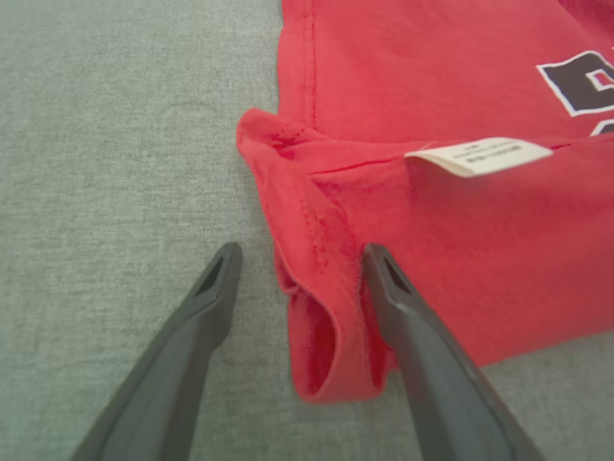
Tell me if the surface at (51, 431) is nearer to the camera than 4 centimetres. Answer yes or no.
No
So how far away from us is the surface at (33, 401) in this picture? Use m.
0.08 metres
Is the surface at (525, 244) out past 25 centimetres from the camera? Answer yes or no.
No
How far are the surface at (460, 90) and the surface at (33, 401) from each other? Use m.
0.21 metres
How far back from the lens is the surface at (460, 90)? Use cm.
16 centimetres
